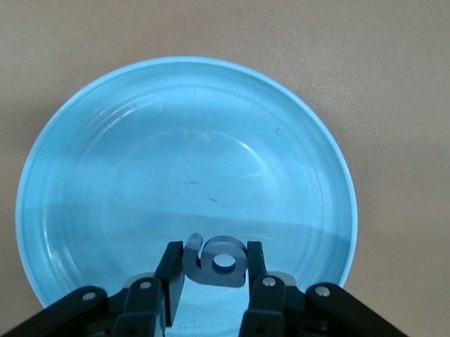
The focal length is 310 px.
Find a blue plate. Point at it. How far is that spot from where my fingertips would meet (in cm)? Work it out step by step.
Where the fingertips would meet: pixel (214, 259), depth ≈ 16.4 cm
Blue plate: pixel (172, 149), depth ≈ 18.8 cm
Forward = object depth − fingertip depth = 18.8 − 16.4 = 2.4 cm
Right of the fingertips ≈ -2.7 cm
Down from the fingertips ≈ -5.9 cm
Total distance = √(forward² + right² + down²) = √(2.4² + (-2.7)² + (-5.9)²) = 6.9 cm
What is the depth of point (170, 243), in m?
0.157
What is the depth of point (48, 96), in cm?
18.8
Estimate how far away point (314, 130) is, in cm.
17.2
